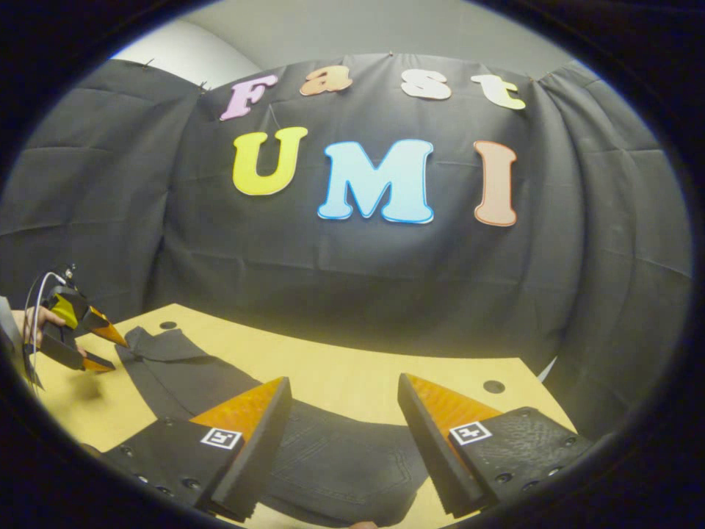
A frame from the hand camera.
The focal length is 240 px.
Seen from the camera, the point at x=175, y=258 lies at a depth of 0.935 m.
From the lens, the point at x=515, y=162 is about 0.587 m away.
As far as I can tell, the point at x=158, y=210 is 0.927 m from the camera.
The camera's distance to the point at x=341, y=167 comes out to 0.718 m.
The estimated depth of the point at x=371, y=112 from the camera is 0.674 m.
